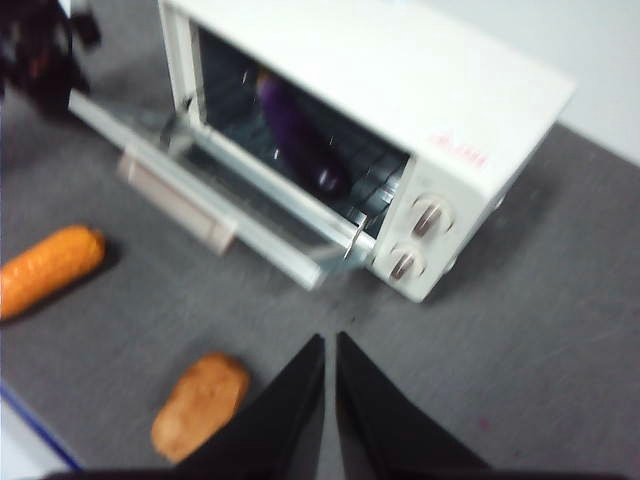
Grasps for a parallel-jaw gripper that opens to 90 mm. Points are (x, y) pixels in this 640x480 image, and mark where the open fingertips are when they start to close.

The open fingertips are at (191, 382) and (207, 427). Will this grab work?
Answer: No

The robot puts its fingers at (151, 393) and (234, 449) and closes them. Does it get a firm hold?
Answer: Yes

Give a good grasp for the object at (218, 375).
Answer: [[169, 378], [235, 435]]

